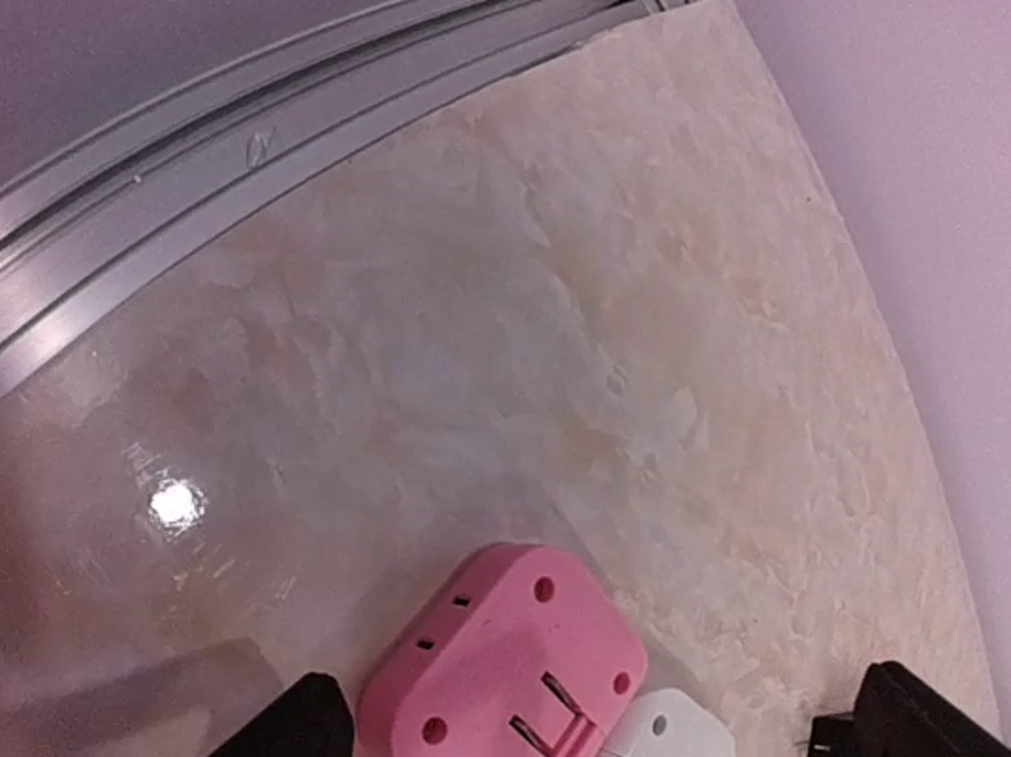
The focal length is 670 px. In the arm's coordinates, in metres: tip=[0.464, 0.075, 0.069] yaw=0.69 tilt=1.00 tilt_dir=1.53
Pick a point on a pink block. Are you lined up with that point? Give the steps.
Pink block: at (492, 703)
Spot straight below the gripper: (452, 670)
Offset right in the image: about 0.010 m
Offset up in the image: about -0.008 m
Image right, in the arm's axes = (cos(yaw), sin(yaw)) = (cos(0.69), sin(0.69)) = (0.771, 0.637)
Image up, in the arm's axes = (-sin(yaw), cos(yaw)) = (-0.637, 0.771)
Move = offset right * image right + offset up * image up = 0.010 * (0.771, 0.637) + (-0.008) * (-0.637, 0.771) = (0.013, 0.000) m
New position = tip + move = (0.464, 0.075) + (0.013, 0.000) = (0.477, 0.075) m
Length of the move = sqrt(0.013^2 + 0.000^2) = 0.013 m
Lined up (within 0.02 m)? 0.013 < 0.02, so yes
